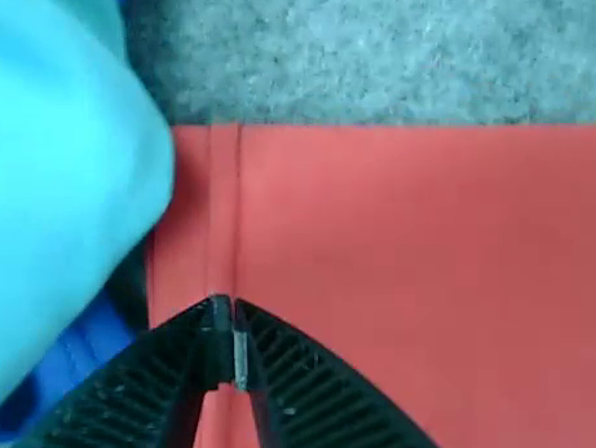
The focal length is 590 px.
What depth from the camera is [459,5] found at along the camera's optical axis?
14.3 cm

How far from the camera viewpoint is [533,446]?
15.0 centimetres

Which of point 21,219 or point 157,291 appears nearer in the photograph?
point 21,219

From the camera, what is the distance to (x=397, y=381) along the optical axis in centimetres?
14.7

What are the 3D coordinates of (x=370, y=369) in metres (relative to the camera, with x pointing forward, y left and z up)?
(0.146, -0.018, -0.036)

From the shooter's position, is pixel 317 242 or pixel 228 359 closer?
pixel 228 359

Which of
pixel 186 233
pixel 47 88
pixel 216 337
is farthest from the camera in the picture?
pixel 186 233

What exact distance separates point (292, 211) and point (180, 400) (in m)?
0.057

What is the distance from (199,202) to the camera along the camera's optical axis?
13.8cm

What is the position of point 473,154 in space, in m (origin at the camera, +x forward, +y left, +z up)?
(0.142, -0.041, 0.016)

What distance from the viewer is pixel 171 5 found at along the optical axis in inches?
5.45

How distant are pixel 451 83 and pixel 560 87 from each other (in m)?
0.026

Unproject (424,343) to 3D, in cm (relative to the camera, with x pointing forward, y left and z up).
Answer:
(14.6, -3.1, -2.9)

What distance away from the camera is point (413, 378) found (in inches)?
5.78

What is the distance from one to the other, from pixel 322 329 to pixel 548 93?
7.9cm

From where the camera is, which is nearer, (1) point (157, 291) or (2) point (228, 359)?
(2) point (228, 359)

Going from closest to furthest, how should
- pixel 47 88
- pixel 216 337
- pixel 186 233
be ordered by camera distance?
pixel 47 88 < pixel 216 337 < pixel 186 233

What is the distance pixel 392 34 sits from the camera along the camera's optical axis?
142 mm

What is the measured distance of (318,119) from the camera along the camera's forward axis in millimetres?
143

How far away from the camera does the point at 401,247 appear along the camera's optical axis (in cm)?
14.4

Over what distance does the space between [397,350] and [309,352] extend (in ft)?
0.148

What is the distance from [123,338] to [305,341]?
48mm

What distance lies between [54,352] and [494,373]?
105 millimetres
